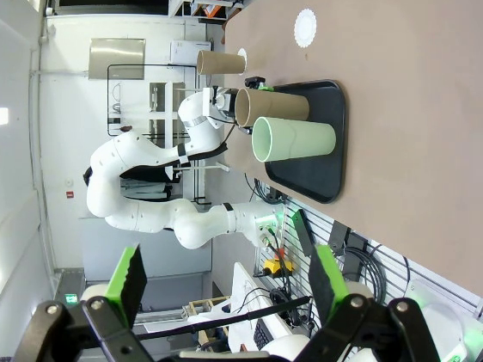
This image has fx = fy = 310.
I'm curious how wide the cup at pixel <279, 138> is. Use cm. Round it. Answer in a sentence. The width across the cup at pixel <279, 138> works out to 7 centimeters.
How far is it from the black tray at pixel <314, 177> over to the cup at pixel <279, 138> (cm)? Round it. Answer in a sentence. The distance from the black tray at pixel <314, 177> to the cup at pixel <279, 138> is 19 centimeters.
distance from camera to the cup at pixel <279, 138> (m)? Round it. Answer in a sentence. From the lens, the cup at pixel <279, 138> is about 0.55 meters away.
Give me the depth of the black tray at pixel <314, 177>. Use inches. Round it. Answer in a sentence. In camera coordinates, the black tray at pixel <314, 177> has a depth of 27 inches.
